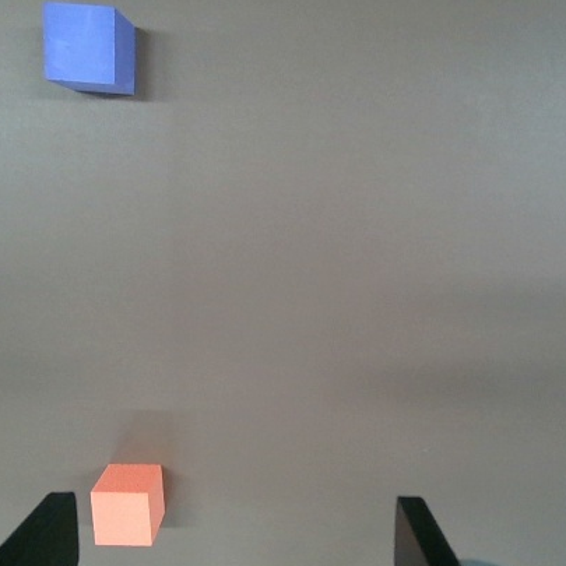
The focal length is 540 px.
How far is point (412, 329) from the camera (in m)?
0.563
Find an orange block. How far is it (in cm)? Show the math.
Position in the image: (126, 495)
Edge pixels: (127, 464), (127, 544)
Apparent size = 544 − 464 = 80 px
Actual size ≈ 8.2 cm
Depth = focal length × actual size / apparent size = 540 × 8.2 / 80 = 55.4 cm
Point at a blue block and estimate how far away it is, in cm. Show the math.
Position in the image: (88, 38)
Edge pixels: (45, 48), (134, 48)
Apparent size = 134 − 45 = 89 px
Actual size ≈ 7.7 cm
Depth = focal length × actual size / apparent size = 540 × 7.7 / 89 = 46.7 cm
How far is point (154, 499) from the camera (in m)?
0.574
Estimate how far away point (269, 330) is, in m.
0.566
